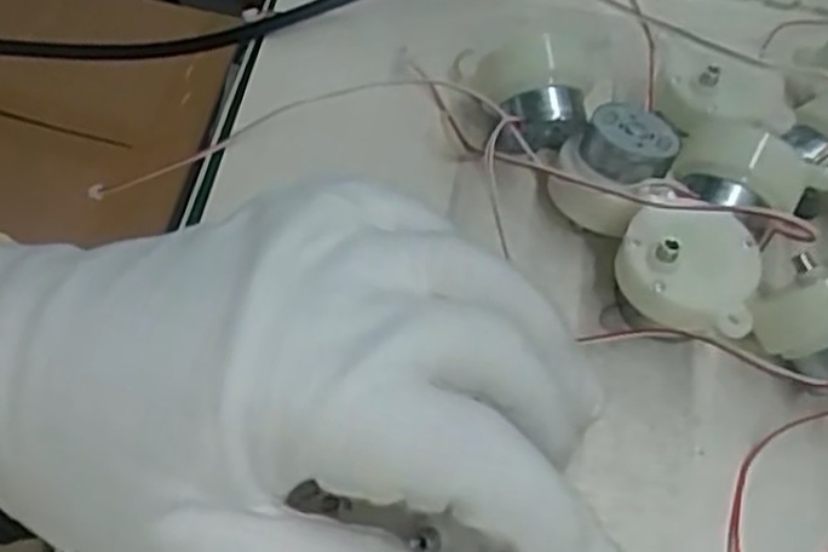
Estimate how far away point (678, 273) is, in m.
0.224
